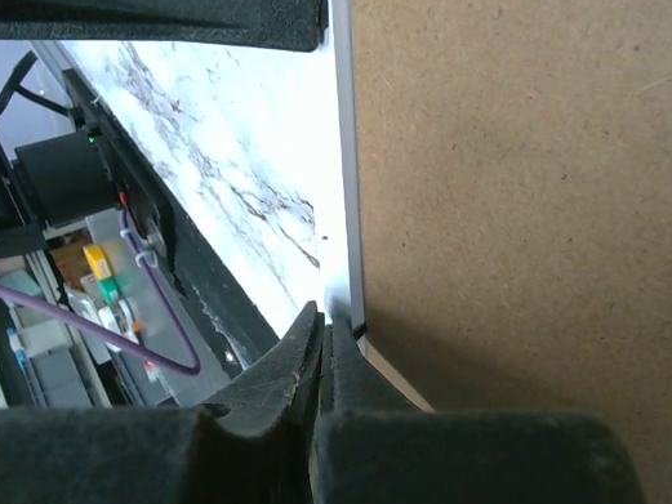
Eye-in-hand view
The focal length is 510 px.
Input: Tell me the distance between the camera and the point at [477, 182].
Output: 104 mm
Input: How far into the scene is the point at [12, 191], counting from the camera?
Output: 350 mm
Input: For this image, determine the depth of the point at [247, 112].
Output: 184 mm
